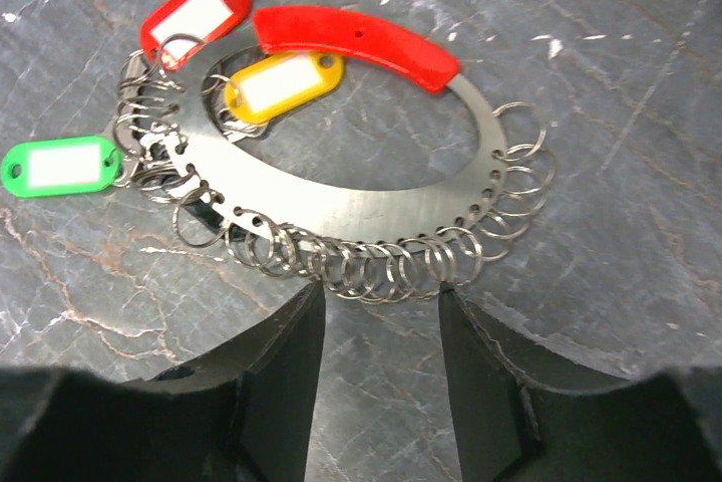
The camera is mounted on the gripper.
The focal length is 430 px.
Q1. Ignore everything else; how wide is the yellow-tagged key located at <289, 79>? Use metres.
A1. around 0.022 m

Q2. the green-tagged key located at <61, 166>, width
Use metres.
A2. around 0.021 m

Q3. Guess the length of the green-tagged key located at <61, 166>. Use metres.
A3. around 0.048 m

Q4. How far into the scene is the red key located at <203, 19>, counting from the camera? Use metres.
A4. around 0.171 m

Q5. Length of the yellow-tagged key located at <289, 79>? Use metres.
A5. around 0.048 m

